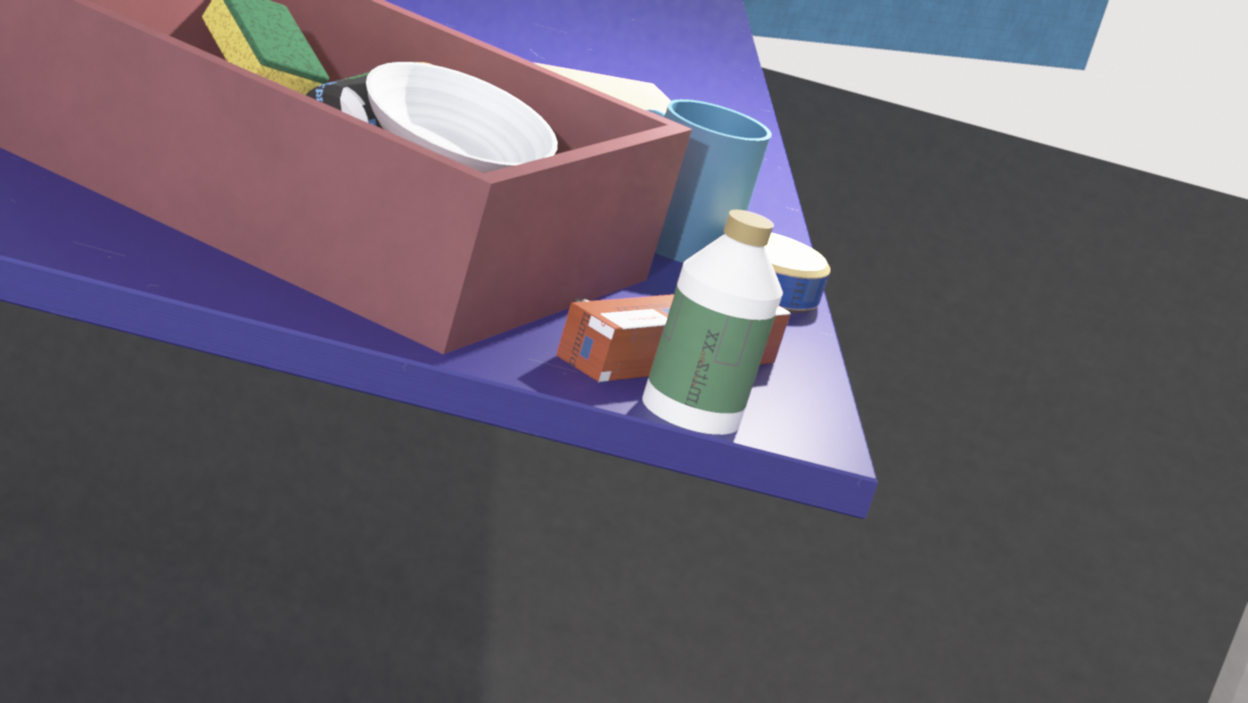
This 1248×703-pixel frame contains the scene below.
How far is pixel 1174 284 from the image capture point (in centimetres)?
592.1

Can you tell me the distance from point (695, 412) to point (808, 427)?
4.13 inches

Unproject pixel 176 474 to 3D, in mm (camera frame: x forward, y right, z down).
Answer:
(3685, -573, 157)

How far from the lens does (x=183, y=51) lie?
1917 mm

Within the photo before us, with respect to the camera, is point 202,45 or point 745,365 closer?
point 745,365

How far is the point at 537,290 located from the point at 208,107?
0.254 metres

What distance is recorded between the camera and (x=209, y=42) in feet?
7.264

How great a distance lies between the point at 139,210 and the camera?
1.957 m

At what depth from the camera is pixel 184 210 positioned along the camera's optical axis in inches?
76.37

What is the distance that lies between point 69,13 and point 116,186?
12.1 cm

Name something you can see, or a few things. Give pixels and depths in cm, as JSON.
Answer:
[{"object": "bowl", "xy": [457, 116], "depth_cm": 205.8}]

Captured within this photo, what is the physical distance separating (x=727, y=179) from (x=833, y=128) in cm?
419.1

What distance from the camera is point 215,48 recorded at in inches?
87.57

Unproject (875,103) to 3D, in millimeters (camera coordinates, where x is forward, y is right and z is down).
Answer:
(6665, 584, -576)

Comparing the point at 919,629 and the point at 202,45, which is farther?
the point at 919,629

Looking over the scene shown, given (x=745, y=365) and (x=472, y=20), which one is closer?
(x=745, y=365)

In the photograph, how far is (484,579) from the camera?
3.652 metres

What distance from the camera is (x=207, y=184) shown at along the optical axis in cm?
192.8
